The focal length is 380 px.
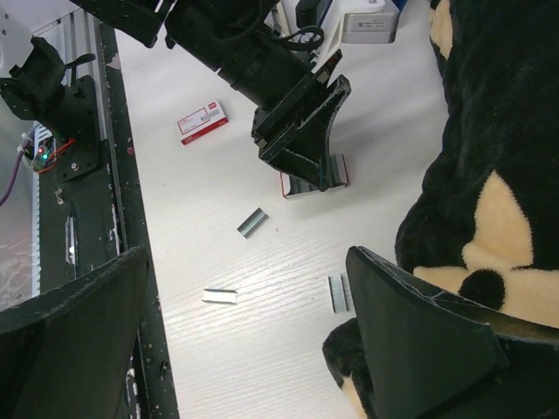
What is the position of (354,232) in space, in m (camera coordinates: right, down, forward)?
(0.076, 0.024, 0.396)

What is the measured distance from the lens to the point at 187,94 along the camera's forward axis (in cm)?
53.5

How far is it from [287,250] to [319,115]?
5.83 inches

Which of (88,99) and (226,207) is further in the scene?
(88,99)

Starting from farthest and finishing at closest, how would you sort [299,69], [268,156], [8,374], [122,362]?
1. [268,156]
2. [299,69]
3. [122,362]
4. [8,374]

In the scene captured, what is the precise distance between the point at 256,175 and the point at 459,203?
235 mm

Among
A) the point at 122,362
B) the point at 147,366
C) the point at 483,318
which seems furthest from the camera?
the point at 147,366

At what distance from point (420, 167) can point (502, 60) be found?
14.1 centimetres

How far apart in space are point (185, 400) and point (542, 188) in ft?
1.117

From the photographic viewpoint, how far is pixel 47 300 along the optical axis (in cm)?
8.7

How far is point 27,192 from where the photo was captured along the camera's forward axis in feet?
1.722

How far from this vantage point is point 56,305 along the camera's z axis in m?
0.083

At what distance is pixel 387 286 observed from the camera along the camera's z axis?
0.107 meters

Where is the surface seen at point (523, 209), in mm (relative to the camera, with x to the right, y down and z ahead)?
(135, 0, 220)

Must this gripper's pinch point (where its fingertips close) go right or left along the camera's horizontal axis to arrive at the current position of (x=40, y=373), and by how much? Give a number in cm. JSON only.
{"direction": "left", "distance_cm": 3.3}

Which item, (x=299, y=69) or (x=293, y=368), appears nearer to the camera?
(x=299, y=69)

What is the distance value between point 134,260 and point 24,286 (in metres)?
0.439

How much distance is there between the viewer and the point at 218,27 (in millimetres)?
298

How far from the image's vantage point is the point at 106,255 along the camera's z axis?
0.450 metres

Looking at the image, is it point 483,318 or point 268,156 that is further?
point 268,156

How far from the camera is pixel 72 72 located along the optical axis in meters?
0.606

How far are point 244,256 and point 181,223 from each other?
0.307ft

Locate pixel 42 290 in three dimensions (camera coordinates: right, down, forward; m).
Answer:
(-0.296, 0.101, 0.446)

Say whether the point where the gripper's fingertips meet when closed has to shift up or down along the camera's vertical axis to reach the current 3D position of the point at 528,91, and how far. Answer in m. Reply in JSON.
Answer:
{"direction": "up", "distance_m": 0.092}

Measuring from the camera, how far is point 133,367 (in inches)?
15.19

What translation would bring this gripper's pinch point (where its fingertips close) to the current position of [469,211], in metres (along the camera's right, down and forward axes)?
(0.141, -0.016, 0.116)

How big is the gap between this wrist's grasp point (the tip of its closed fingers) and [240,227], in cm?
27.7
